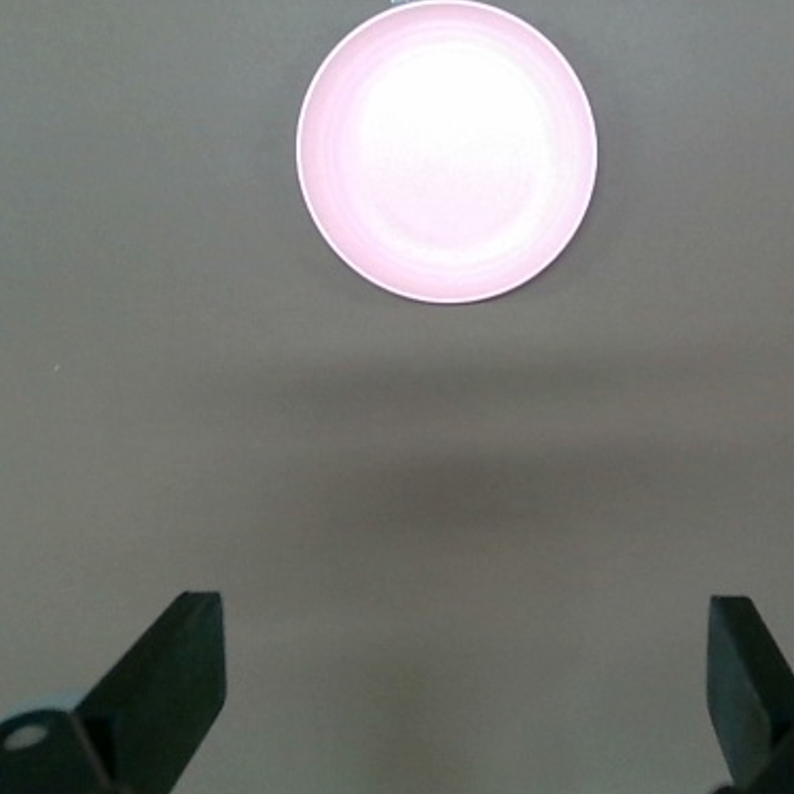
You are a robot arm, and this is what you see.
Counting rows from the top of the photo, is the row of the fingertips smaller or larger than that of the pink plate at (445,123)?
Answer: The row number is larger for the fingertips.
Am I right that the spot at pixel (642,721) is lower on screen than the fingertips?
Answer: Yes.
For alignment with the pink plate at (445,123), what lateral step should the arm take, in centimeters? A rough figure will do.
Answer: About 4 centimeters to the left, I think.
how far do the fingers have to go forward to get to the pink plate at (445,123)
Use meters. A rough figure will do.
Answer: 0.41 meters in the pointing direction.
